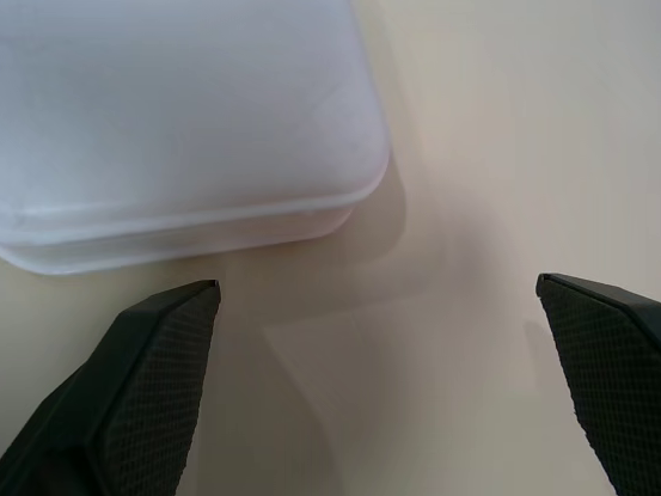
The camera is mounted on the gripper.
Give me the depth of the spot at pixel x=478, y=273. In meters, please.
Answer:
0.126
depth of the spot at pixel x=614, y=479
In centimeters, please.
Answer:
7.3
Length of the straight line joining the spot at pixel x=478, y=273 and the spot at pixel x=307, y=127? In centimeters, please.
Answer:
6.4
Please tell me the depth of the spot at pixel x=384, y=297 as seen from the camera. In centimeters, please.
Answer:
11.6
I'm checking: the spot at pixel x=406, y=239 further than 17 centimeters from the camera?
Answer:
No.
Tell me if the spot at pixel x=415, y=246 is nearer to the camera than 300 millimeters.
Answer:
Yes.
